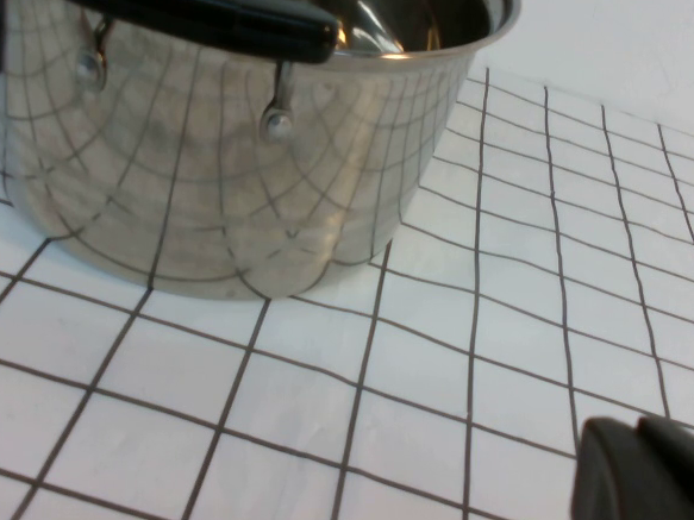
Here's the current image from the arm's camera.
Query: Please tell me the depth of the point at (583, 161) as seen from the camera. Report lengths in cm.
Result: 49.1 cm.
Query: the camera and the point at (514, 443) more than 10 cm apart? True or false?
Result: True.
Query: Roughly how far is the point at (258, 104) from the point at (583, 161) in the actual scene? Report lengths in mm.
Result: 320 mm.
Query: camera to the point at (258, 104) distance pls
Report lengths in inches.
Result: 9.2 in.
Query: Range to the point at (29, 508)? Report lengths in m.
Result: 0.223 m.
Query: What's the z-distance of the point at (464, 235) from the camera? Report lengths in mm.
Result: 393 mm.
